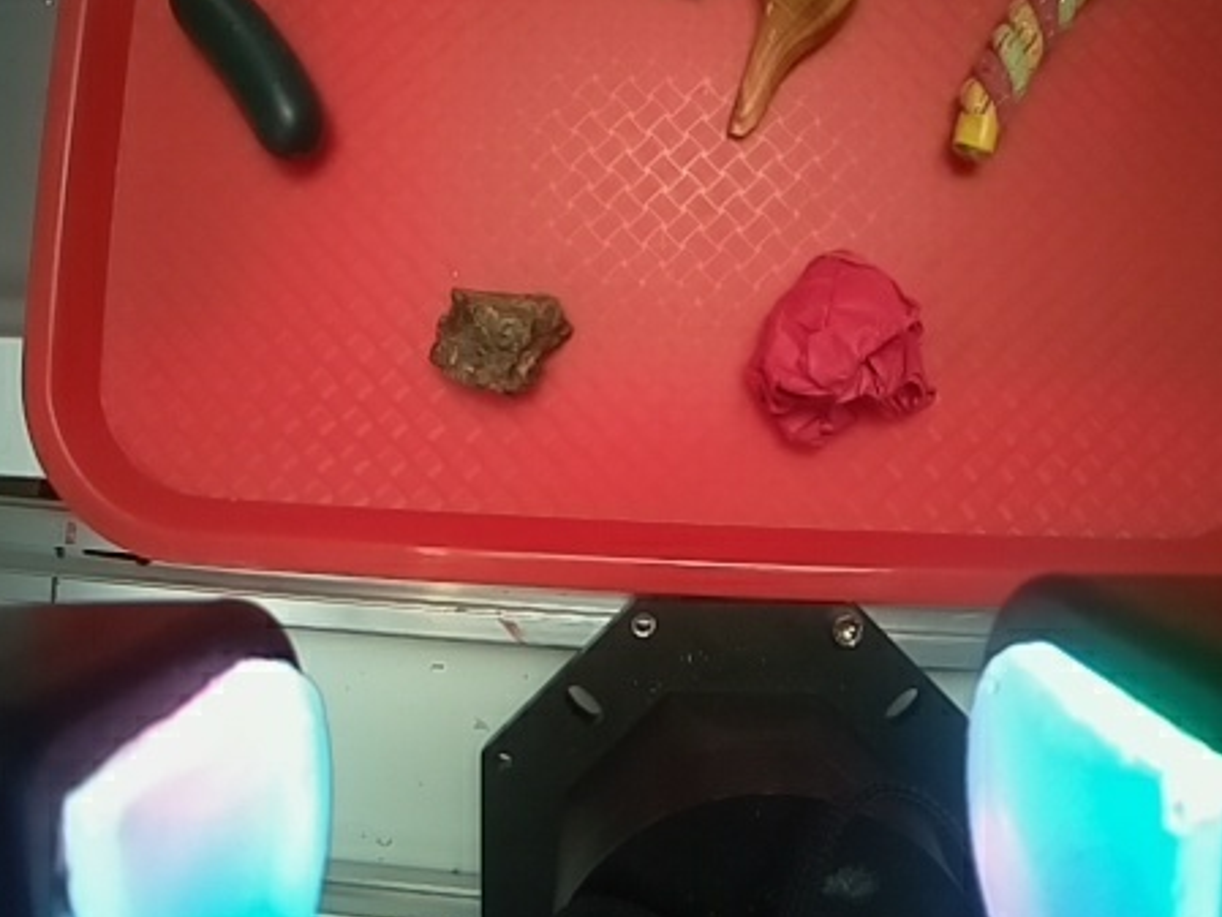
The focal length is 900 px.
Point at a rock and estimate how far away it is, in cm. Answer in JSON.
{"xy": [499, 338], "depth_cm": 26.2}
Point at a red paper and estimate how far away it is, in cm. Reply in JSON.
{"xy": [839, 349], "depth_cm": 23.9}
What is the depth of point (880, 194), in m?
0.281
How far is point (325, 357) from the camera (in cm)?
28.1
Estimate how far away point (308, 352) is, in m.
0.282
